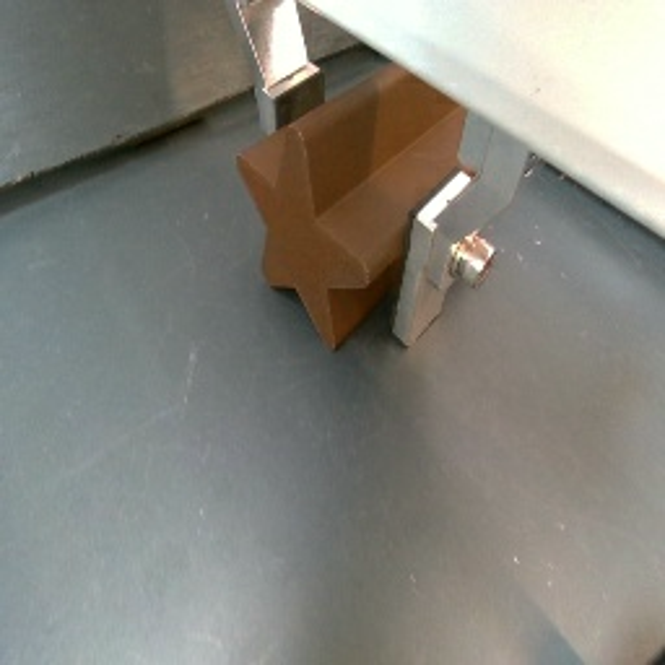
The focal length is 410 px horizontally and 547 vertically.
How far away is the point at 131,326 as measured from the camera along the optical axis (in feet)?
0.434

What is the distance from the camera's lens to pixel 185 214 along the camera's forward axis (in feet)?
0.530

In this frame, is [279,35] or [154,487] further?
[279,35]

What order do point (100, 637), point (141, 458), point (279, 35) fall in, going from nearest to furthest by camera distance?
point (100, 637), point (141, 458), point (279, 35)

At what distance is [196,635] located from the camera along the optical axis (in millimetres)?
91

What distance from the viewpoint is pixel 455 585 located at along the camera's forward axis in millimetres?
99

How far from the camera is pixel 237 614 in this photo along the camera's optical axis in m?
0.093

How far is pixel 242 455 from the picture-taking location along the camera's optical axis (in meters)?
0.113

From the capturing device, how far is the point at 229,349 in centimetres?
13.0

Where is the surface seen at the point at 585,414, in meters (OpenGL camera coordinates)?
(0.082, -0.019, -0.126)

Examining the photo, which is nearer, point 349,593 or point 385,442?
point 349,593

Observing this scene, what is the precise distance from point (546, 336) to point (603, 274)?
42 mm

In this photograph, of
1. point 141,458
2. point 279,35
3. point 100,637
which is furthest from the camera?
point 279,35

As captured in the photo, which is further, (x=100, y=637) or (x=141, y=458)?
(x=141, y=458)

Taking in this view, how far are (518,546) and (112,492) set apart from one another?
10.6cm

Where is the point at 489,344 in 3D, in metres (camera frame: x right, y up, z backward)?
(0.056, -0.002, -0.138)

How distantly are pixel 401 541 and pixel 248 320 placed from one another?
71 mm

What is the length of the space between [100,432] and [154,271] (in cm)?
4.9

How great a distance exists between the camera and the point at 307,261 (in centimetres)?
12.3

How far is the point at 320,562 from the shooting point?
0.100 meters

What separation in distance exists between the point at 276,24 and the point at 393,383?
3.77 inches

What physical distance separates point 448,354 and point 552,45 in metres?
0.083

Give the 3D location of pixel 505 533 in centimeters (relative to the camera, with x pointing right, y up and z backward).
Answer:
(4.8, -3.9, -10.6)
